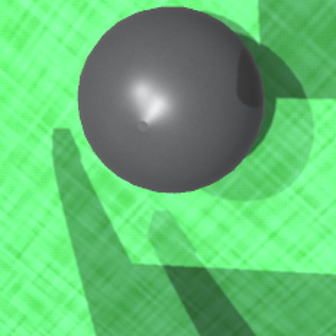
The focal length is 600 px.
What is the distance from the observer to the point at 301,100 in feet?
0.564

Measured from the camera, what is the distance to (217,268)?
0.653 ft

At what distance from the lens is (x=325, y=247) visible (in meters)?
0.185

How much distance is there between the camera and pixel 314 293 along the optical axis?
0.192 metres

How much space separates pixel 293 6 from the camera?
0.537 feet
